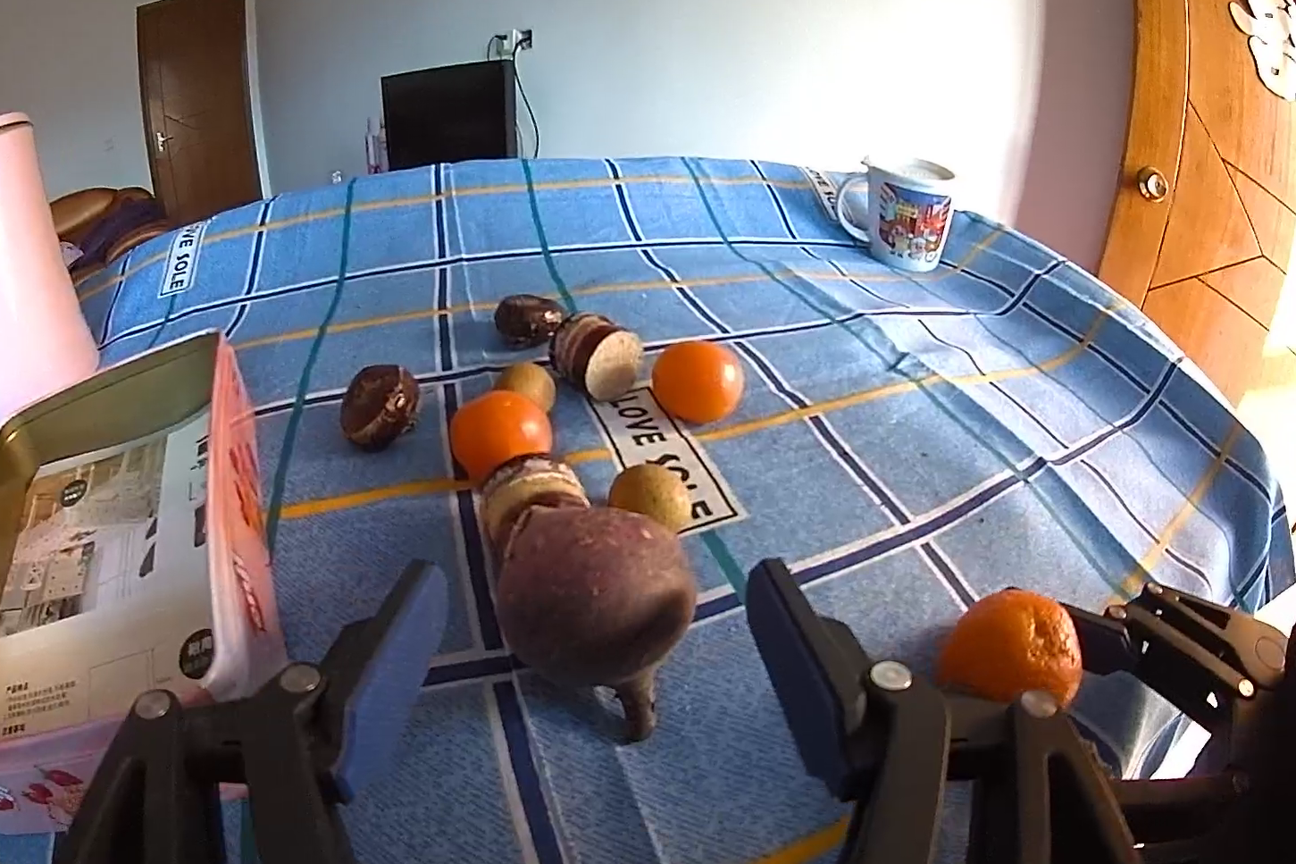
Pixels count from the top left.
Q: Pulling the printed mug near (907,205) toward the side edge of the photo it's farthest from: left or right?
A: left
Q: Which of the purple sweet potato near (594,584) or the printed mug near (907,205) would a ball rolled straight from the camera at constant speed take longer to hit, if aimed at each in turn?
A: the printed mug
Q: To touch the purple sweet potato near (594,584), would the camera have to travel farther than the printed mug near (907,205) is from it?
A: no
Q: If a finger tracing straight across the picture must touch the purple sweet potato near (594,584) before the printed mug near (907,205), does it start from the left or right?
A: left
